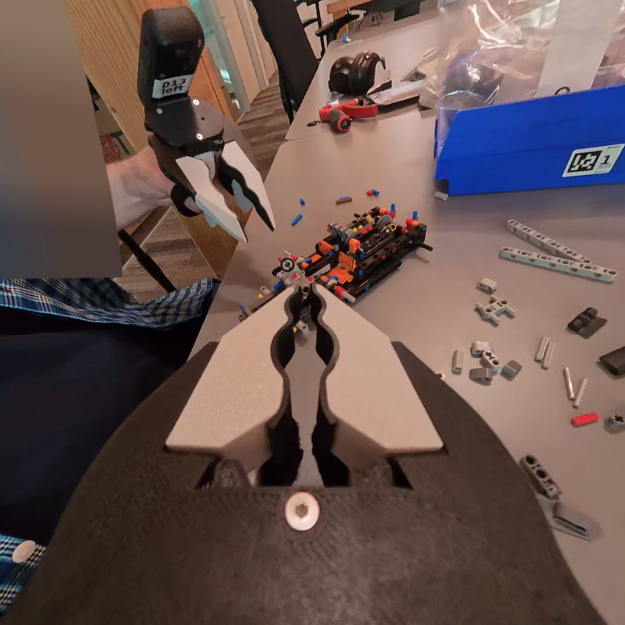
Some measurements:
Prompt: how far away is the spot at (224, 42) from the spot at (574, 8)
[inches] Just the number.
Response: 181.7

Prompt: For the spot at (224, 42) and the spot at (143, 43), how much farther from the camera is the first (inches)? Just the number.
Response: 127.3

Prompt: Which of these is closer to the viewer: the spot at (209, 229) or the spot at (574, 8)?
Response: spot at (574, 8)

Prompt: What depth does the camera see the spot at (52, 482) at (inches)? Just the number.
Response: 7.7

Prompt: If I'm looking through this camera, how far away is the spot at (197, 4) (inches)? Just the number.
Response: 128.8

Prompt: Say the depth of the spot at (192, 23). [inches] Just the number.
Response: 8.8

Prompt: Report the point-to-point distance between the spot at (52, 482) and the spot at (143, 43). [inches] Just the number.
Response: 13.6

